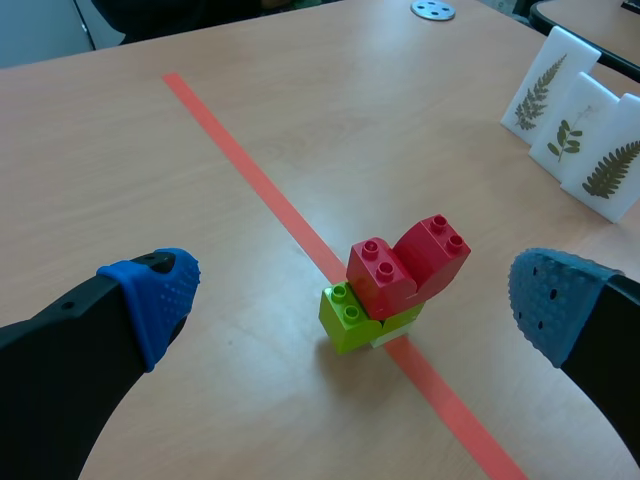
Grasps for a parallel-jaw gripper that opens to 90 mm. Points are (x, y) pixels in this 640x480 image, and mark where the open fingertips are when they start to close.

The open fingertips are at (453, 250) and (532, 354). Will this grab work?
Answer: No

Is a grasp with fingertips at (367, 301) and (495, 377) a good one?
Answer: No

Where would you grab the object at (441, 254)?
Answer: [[341, 242], [456, 302]]

